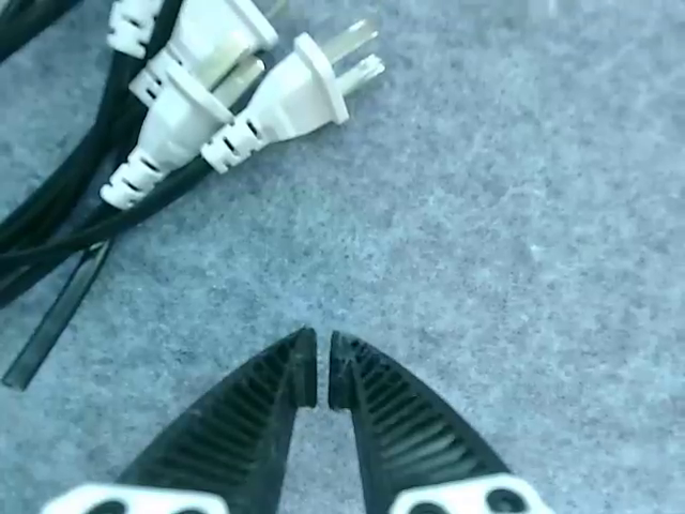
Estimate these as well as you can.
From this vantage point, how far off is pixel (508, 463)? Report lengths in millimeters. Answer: Roughly 137 mm.
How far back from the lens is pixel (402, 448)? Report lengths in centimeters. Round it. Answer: Roughly 9 cm.
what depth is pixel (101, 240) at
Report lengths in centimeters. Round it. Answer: Roughly 12 cm.
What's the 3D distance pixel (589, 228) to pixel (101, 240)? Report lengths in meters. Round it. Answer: Roughly 0.13 m.
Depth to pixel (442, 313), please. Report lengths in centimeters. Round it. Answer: Roughly 14 cm.
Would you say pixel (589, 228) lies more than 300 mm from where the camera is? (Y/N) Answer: N.
